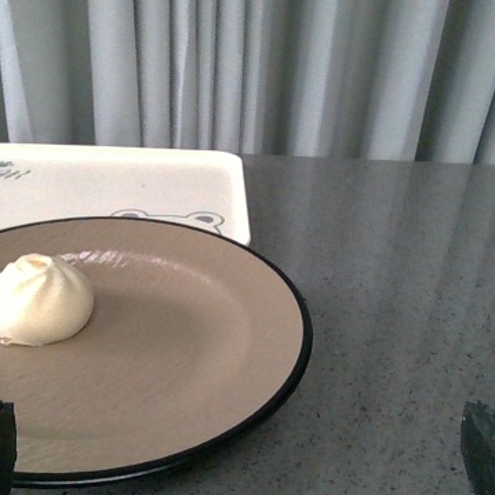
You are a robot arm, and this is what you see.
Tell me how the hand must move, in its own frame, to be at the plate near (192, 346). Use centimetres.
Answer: 0.3 cm to the left, 10.1 cm down, 16.4 cm forward
